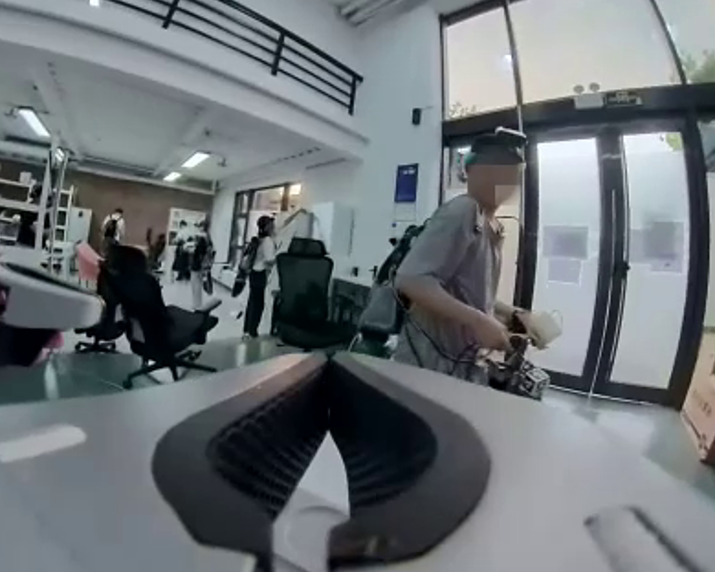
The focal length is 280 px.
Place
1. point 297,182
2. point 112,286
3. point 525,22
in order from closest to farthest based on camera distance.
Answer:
1. point 112,286
2. point 525,22
3. point 297,182

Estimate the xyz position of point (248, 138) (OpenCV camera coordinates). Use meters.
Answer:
(-1.560, -2.059, 3.344)

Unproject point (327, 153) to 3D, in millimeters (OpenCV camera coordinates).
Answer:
(-409, -1845, 3523)

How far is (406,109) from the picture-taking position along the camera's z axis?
279.6cm

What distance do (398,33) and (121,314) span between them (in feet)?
15.173

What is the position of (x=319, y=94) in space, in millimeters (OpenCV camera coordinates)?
(-437, -2338, 2828)

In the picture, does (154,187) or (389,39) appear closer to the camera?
(389,39)

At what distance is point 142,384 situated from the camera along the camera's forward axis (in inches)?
63.18

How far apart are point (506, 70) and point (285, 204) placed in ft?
13.102

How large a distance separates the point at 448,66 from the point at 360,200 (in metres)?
2.037

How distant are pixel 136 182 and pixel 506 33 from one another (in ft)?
22.808

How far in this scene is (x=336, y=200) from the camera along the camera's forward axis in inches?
142.97

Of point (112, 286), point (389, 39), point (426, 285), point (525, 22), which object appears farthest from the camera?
point (389, 39)

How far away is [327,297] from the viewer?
245.2 cm

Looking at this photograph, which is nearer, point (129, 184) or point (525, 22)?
point (525, 22)

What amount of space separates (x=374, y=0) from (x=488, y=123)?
2.453m

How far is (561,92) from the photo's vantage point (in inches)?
74.61

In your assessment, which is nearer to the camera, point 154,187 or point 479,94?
point 479,94

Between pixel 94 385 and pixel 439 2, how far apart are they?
5.228m

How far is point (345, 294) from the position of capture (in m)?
3.265

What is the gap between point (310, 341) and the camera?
1987 mm

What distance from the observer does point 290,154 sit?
4028 millimetres

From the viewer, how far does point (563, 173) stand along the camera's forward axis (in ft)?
6.790
